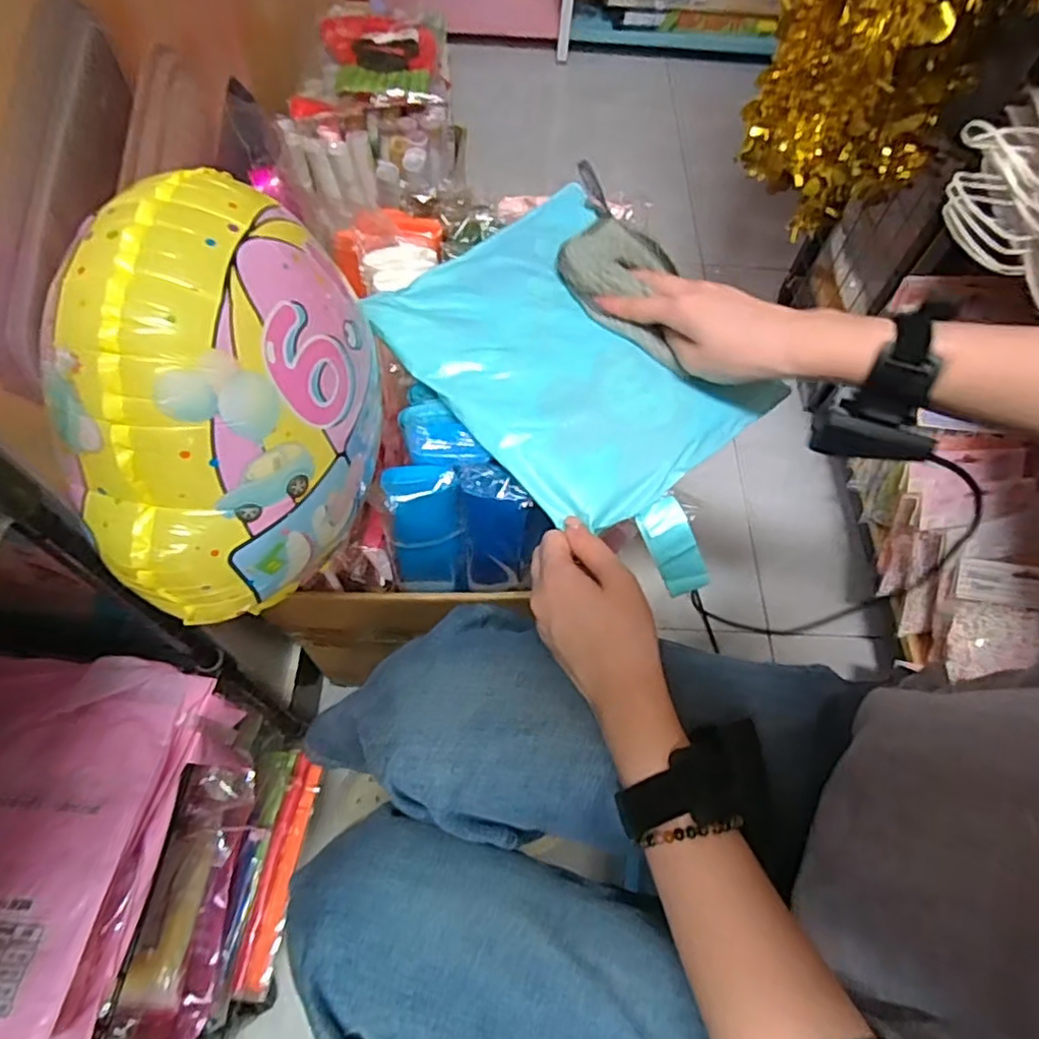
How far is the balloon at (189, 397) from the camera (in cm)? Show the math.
Opposite edges: (203, 167), (203, 627)
Physical size ≈ 22.4 cm
Apparent size = 627 − 167 = 460 px
Focal length ≈ 640 px
Distance from the camera = focal length × physical size ÷ apparent size = 640 × 22.4 ÷ 460 = 31.2 cm
